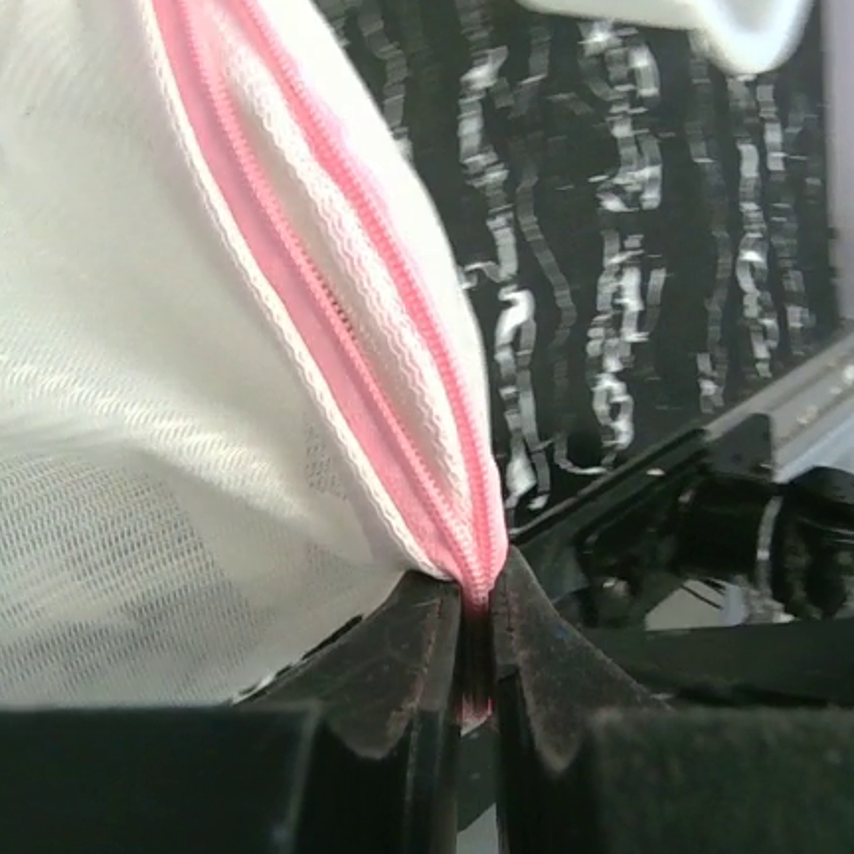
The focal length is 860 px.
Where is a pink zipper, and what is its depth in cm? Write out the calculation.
Position in the image: (459, 544)
Edge pixels: (285, 307), (397, 249)
Size in the image = √((397 - 285)² + (307 - 249)²) = 126 px
Physical size ≈ 1.9 cm
Distance = focal length × physical size / size in the image = 860 × 1.9 / 126 = 13.0 cm
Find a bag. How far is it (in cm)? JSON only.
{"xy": [82, 441], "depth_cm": 15.3}
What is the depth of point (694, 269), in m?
0.484
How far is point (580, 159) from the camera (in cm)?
40.2
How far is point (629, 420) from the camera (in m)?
0.459
